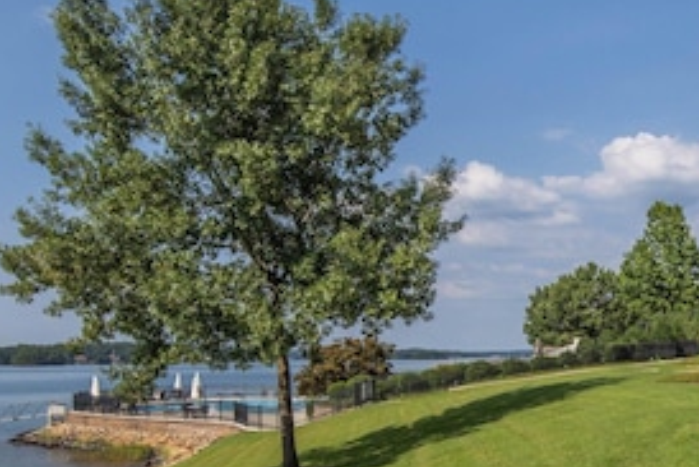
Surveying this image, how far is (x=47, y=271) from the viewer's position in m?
16.1

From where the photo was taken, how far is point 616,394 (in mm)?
18219

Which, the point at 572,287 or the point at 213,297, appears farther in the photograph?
the point at 572,287

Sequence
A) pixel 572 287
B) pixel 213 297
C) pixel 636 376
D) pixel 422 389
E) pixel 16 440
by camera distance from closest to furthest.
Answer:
pixel 213 297 < pixel 636 376 < pixel 422 389 < pixel 16 440 < pixel 572 287

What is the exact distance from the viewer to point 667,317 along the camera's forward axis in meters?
47.1

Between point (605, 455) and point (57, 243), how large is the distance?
32.4ft

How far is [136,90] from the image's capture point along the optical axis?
16.2 meters

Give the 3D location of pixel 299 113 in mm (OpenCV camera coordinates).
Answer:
(-779, -2008, 15698)

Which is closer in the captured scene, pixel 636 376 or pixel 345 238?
pixel 345 238

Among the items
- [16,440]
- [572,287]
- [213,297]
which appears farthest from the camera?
[572,287]

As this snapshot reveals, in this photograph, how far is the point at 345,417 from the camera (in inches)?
1161

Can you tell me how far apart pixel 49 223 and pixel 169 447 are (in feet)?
98.0

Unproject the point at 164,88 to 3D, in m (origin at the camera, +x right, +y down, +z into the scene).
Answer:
(-2.95, -2.31, 15.40)

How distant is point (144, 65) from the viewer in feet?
52.4

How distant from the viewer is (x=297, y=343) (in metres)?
14.9

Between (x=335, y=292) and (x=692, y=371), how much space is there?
1469 cm

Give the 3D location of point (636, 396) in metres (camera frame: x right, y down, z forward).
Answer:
(5.90, 3.33, 16.89)

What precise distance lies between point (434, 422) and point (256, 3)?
1022cm

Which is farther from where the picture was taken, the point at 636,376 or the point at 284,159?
the point at 636,376

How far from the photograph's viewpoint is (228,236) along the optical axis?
52.1ft

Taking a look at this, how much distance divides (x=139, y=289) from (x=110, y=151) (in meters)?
2.43

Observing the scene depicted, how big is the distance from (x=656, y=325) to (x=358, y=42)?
113 ft

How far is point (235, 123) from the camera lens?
15802mm
